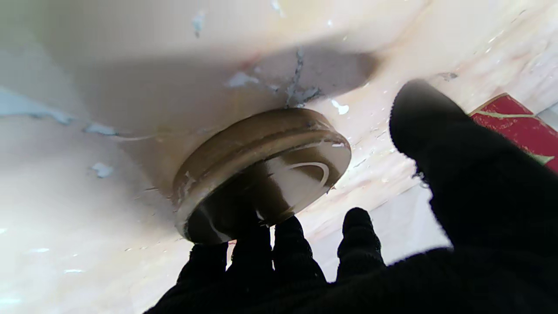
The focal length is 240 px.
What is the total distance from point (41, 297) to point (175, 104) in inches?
5.54

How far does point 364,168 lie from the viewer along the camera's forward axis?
22.4 centimetres

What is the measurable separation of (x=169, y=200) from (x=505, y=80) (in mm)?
307

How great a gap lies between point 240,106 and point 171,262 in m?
0.144

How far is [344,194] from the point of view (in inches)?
10.39

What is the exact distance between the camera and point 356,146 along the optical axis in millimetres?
172

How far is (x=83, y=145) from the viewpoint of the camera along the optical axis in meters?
0.069

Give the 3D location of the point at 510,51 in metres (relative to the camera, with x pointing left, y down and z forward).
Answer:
(-0.169, -0.077, 0.174)

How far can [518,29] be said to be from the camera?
15.2 cm

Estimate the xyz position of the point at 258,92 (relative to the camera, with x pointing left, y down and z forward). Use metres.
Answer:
(0.009, -0.022, 0.085)

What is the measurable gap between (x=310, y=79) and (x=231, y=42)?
0.121 ft

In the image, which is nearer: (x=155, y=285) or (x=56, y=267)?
(x=56, y=267)

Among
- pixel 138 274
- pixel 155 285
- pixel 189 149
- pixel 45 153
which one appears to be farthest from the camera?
pixel 155 285

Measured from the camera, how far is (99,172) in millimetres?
79

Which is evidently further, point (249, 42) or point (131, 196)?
point (131, 196)

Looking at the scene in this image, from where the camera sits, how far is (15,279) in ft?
0.332

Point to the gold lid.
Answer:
[261,167]

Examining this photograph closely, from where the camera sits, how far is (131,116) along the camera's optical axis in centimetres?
6.9
